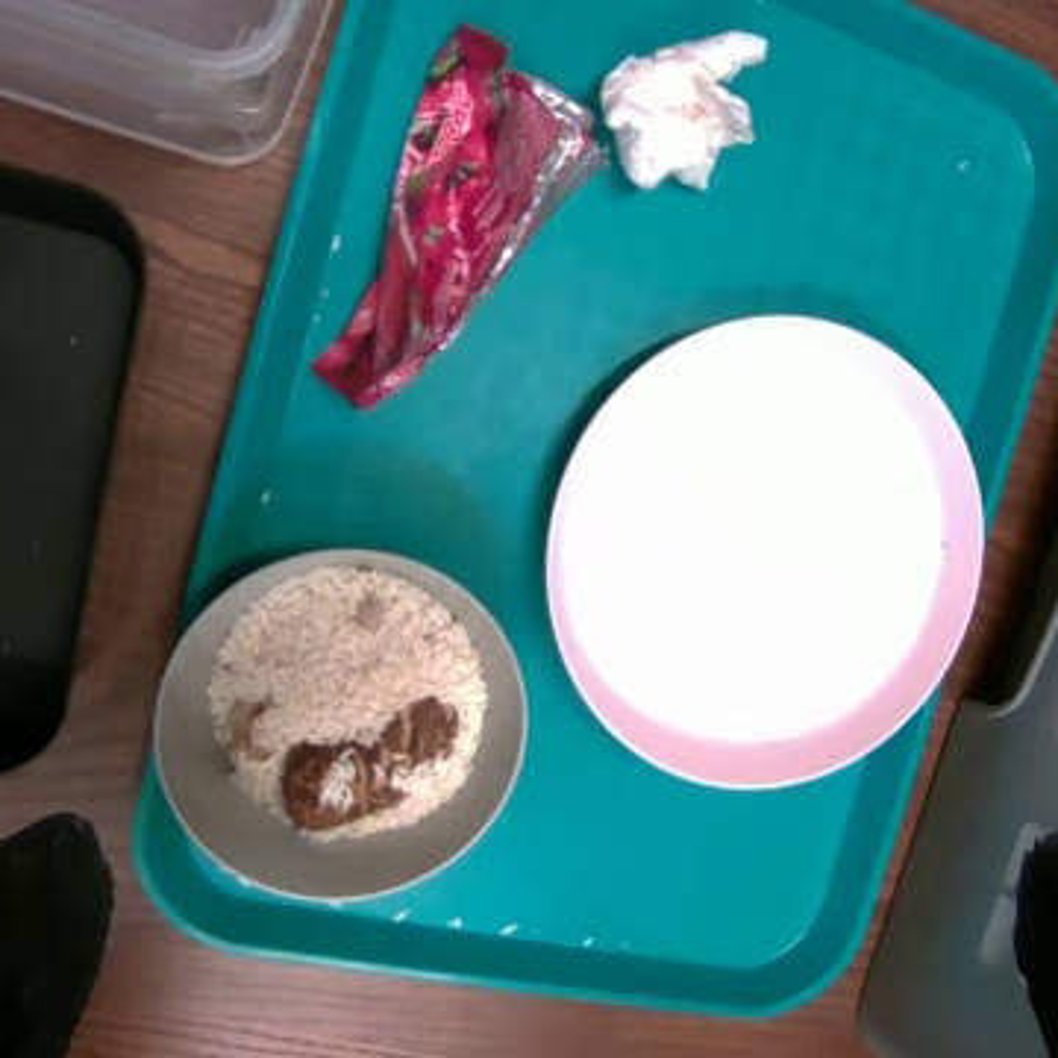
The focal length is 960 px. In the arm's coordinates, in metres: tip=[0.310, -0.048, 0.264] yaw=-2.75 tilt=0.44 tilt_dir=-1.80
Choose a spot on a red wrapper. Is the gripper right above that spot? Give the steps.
Red wrapper: at (501, 151)
Spot straight below the gripper: (378, 554)
Error right in the picture ≈ 0.041 m
Error up in the picture ≈ 0.140 m
Picture right, in the arm's axes = (cos(yaw), sin(yaw)) = (cos(-2.75), sin(-2.75)) = (-0.924, -0.382)
Picture up, in the arm's axes = (-sin(yaw), cos(yaw)) = (0.382, -0.924)
Move = error right × picture right + error up × picture up = 0.041 × (-0.924, -0.382) + 0.140 × (0.382, -0.924) = (0.016, -0.145) m
New position = tip + move = (0.310, -0.048) + (0.016, -0.145) = (0.326, -0.193) m
Length of the move = √(0.016² + (-0.145)²) = 0.146 m
Lined up (within 0.02 m)? 0.146 ≥ 0.02, so no
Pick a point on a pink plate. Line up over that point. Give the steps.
Pink plate: at (762, 553)
Spot straight below the gripper: (378, 554)
Error right in the picture ≈ 0.154 m
Error up in the picture ≈ -0.005 m
Picture right, in the arm's axes = (cos(yaw), sin(yaw)) = (cos(-2.75), sin(-2.75)) = (-0.924, -0.382)
Picture up, in the arm's axes = (-sin(yaw), cos(yaw)) = (0.382, -0.924)
Move = error right × picture right + error up × picture up = 0.154 × (-0.924, -0.382) + (-0.005) × (0.382, -0.924) = (-0.144, -0.054) m
New position = tip + move = (0.310, -0.048) + (-0.144, -0.054) = (0.166, -0.102) m
Length of the move = √((-0.144)² + (-0.054)²) = 0.154 m
Lined up before moving (within 0.02 m)? 0.154 ≥ 0.02, so no
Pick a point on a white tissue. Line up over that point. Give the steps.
White tissue: at (677, 116)
Spot straight below the gripper: (378, 554)
Error right in the picture ≈ 0.104 m
Error up in the picture ≈ 0.156 m
Picture right, in the arm's axes = (cos(yaw), sin(yaw)) = (cos(-2.75), sin(-2.75)) = (-0.924, -0.382)
Picture up, in the arm's axes = (-sin(yaw), cos(yaw)) = (0.382, -0.924)
Move = error right × picture right + error up × picture up = 0.104 × (-0.924, -0.382) + 0.156 × (0.382, -0.924) = (-0.037, -0.184) m
New position = tip + move = (0.310, -0.048) + (-0.037, -0.184) = (0.273, -0.232) m
Length of the move = √((-0.037)² + (-0.184)²) = 0.188 m
Lined up before moving (within 0.02 m)? 0.188 ≥ 0.02, so no
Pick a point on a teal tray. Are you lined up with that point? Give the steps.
Teal tray: at (653, 891)
Spot straight below the gripper: (378, 554)
Error right in the picture ≈ 0.113 m
Error up in the picture ≈ -0.148 m
Picture right, in the arm's axes = (cos(yaw), sin(yaw)) = (cos(-2.75), sin(-2.75)) = (-0.924, -0.382)
Picture up, in the arm's axes = (-sin(yaw), cos(yaw)) = (0.382, -0.924)
Move = error right × picture right + error up × picture up = 0.113 × (-0.924, -0.382) + (-0.148) × (0.382, -0.924) = (-0.161, 0.094) m
New position = tip + move = (0.310, -0.048) + (-0.161, 0.094) = (0.149, 0.046) m
Length of the move = √((-0.161)² + 0.094²) = 0.186 m
Lined up (within 0.02 m)? 0.186 ≥ 0.02, so no
